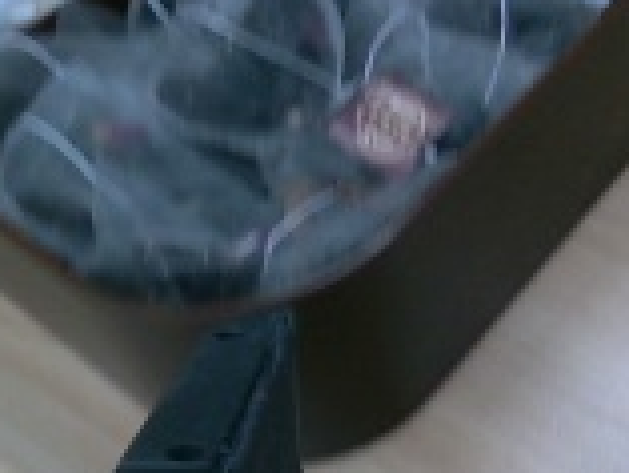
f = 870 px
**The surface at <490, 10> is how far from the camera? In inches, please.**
That's 8.0 in.

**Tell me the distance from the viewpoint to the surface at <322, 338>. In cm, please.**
It's 16.0 cm away.

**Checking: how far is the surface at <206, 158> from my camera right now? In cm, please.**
About 19.2 cm.

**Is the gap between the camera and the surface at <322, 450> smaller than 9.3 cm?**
no

